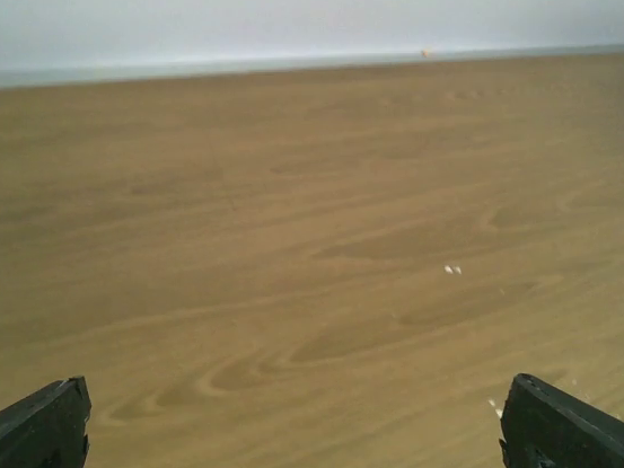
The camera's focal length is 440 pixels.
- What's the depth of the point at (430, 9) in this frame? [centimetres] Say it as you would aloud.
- Fifty-two centimetres
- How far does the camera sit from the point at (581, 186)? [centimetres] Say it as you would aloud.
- Fifty-two centimetres
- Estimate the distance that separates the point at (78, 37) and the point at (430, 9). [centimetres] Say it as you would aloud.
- Thirty-eight centimetres
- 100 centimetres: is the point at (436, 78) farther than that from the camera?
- No
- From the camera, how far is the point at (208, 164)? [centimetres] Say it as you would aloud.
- Thirty-eight centimetres
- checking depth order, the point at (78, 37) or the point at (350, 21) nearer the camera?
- The point at (78, 37)
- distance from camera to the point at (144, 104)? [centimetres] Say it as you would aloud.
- Forty centimetres
